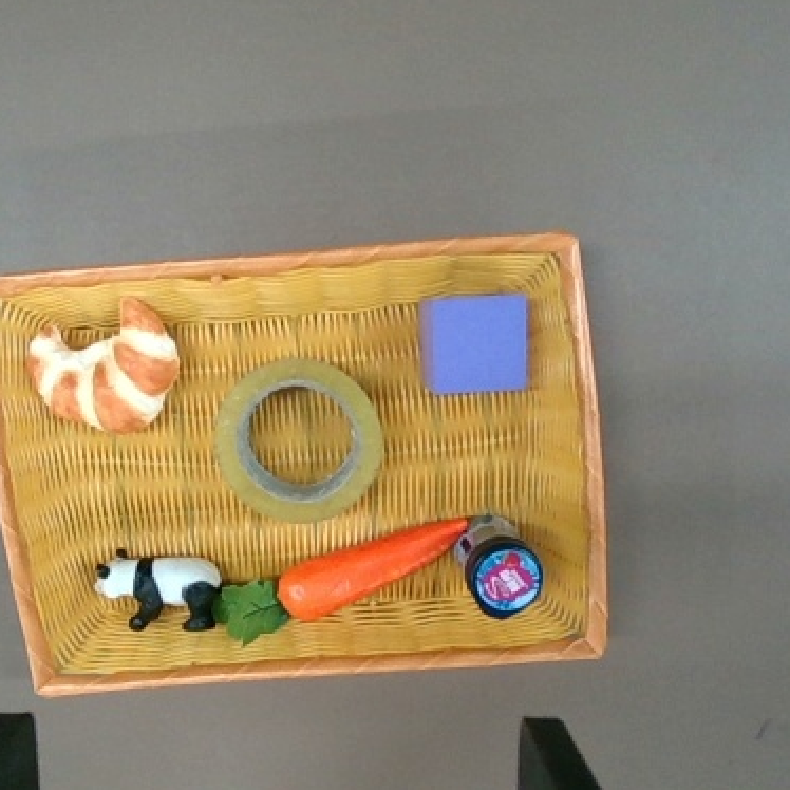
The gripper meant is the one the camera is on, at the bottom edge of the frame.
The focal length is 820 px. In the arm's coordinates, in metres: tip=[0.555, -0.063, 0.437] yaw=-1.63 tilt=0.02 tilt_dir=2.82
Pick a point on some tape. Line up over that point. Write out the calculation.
Tape: pixel (292, 501)
Where the gripper would land: (320, 476)
Error right in the image: about -0.018 m
Error up in the image: about -0.010 m
Image right, in the arm's axes = (cos(yaw), sin(yaw)) = (cos(-1.63), sin(-1.63)) = (-0.059, -0.998)
Image up, in the arm's axes = (-sin(yaw), cos(yaw)) = (0.998, -0.059)
Move = error right * image right + error up * image up = -0.018 * (-0.059, -0.998) + (-0.010) * (0.998, -0.059) = (-0.009, 0.019) m
New position = tip + move = (0.555, -0.063) + (-0.009, 0.019) = (0.546, -0.044) m
Length of the move = sqrt((-0.009)^2 + 0.019^2) = 0.021 m
Already lined up (within 0.02 m)? 0.021 >= 0.02, so no
